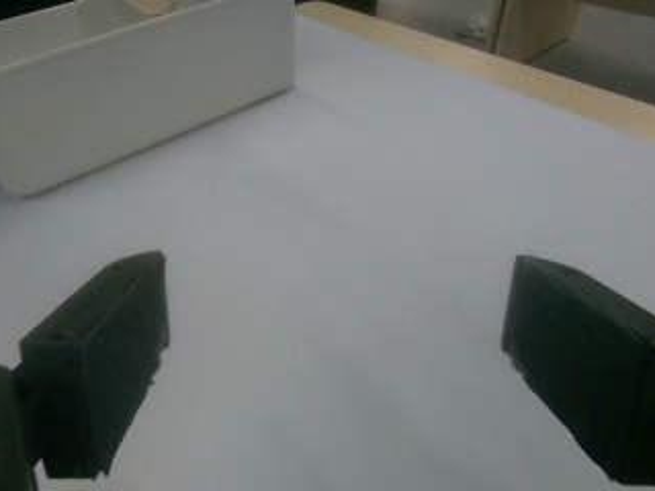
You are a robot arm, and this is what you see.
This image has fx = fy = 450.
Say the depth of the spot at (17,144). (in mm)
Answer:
Looks like 283 mm.
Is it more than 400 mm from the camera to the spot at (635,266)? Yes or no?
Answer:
No.
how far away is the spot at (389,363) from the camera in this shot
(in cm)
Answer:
21.9 cm.
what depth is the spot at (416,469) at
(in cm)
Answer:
About 18.5 cm from the camera.
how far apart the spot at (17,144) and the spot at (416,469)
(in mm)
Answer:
310 mm or so.
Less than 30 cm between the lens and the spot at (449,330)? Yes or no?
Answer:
Yes.
